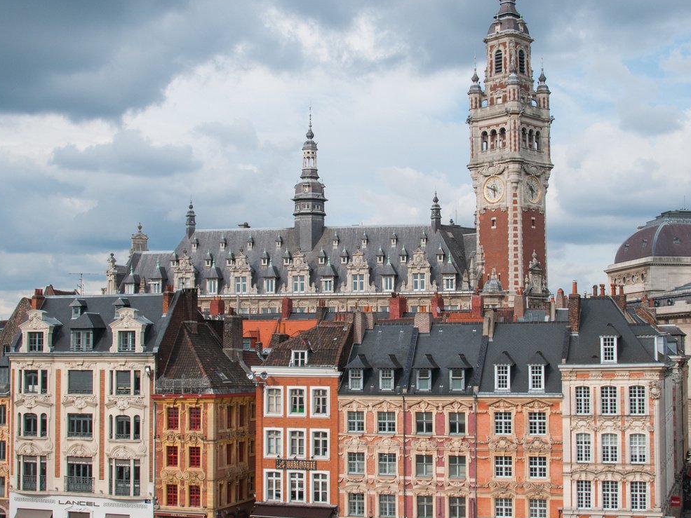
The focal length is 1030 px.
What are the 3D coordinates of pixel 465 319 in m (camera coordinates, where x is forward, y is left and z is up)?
(70.98, -8.28, -4.22)

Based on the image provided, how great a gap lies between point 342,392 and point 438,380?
16.9ft

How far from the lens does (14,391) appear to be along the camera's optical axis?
204 ft

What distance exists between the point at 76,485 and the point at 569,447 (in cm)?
2858

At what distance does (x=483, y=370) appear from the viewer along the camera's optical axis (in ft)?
175

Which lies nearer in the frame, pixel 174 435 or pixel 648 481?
pixel 648 481

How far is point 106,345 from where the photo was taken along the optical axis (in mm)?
61298

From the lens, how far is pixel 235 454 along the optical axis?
2355 inches

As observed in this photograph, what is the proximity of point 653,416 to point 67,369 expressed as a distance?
1320 inches

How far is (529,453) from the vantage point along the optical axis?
5125 centimetres

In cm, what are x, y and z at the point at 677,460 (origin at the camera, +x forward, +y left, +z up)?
(7039, -2284, -1387)

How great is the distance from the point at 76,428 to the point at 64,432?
742 millimetres

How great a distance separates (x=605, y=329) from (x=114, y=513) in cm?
2937

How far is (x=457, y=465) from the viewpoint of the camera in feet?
172

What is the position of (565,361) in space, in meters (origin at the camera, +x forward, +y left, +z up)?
(51.22, -10.99, -5.12)

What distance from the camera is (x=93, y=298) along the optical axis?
65.1m

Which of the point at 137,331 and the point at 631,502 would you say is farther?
the point at 137,331

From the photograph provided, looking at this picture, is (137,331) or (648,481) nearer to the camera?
(648,481)

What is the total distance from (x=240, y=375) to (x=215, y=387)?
177 inches

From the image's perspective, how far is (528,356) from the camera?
2099 inches

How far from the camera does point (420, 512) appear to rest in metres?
52.7
